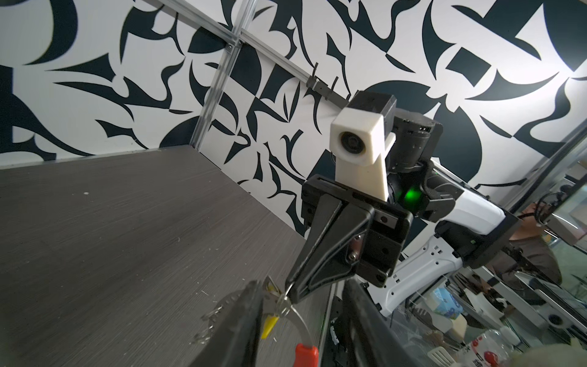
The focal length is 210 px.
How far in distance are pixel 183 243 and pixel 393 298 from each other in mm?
485

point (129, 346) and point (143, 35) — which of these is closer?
point (129, 346)

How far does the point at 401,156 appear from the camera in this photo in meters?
0.220

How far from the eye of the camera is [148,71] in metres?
0.565

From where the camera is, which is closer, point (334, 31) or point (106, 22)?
point (106, 22)

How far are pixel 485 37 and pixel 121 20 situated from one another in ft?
2.985

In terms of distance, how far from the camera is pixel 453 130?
24.44 inches

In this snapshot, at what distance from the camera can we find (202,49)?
0.670m

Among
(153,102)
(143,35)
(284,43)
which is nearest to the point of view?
(143,35)

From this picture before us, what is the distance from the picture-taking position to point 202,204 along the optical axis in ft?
2.010

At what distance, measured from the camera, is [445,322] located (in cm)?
72.3

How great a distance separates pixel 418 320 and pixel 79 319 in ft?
2.951

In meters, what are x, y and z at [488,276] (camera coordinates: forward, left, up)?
(0.631, -0.575, -0.292)

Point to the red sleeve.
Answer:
(307,352)

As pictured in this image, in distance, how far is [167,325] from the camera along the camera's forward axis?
1.139ft

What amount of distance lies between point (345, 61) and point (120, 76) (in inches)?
24.71

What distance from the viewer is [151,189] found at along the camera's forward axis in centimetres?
55.0

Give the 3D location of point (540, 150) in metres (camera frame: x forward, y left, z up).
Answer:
(0.573, -0.672, 0.064)
